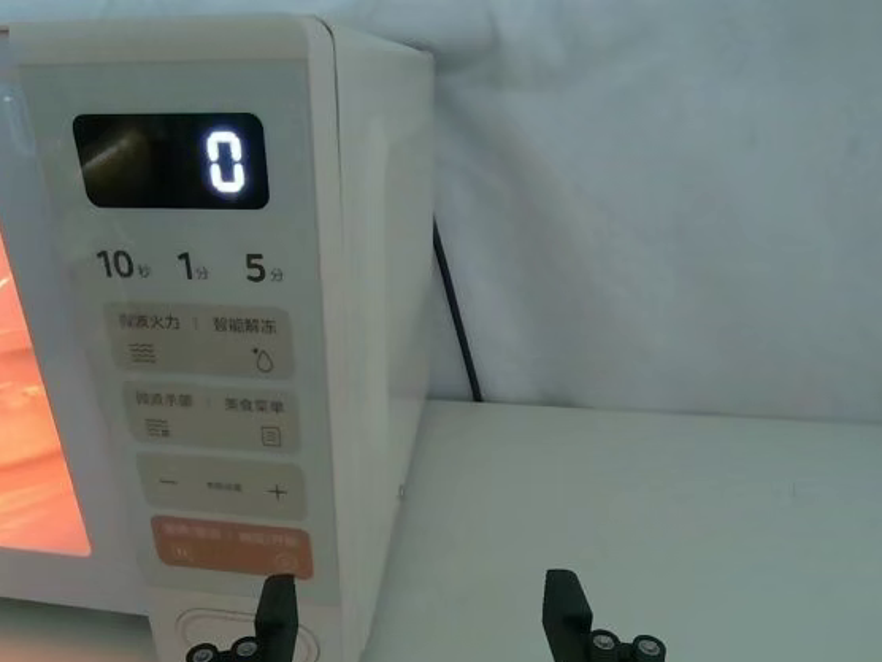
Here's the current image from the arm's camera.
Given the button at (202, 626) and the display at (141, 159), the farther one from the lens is the button.
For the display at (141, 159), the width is 23 mm.
